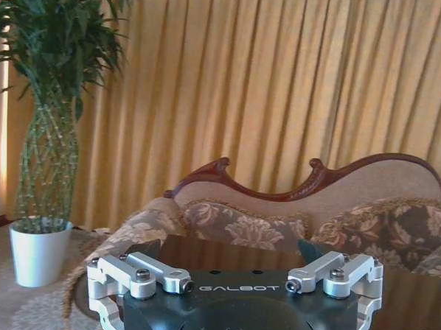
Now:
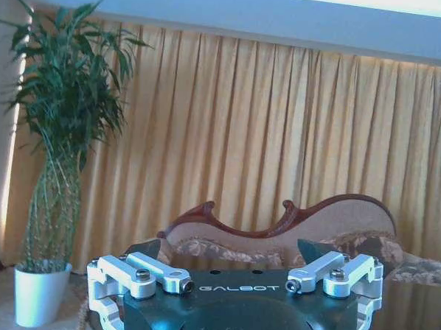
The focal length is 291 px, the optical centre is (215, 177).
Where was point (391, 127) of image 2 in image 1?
out of view
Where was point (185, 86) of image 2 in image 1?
[198, 19]
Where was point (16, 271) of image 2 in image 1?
[12, 231]
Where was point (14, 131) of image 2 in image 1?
[5, 73]
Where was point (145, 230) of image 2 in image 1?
[154, 187]
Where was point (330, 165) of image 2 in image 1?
[366, 118]
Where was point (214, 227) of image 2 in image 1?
[229, 188]
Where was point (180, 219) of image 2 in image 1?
[190, 178]
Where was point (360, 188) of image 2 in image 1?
[400, 145]
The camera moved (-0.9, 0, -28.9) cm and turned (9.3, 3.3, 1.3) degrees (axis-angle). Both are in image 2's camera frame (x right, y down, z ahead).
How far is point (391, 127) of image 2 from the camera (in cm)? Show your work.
Match in image 1: out of view, so can't triangulate
Depth by eye: about 266.0 cm
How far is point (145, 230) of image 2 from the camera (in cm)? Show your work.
Match in image 1: (154, 187)
Lens distortion: small
Without the rotation = (154, 187) rotated by (-9.3, -3.3, -1.3) degrees = (136, 237)
Parallax in x = 136 - 145 = -9 px, too small to triangulate
Depth by eye: about 260.3 cm
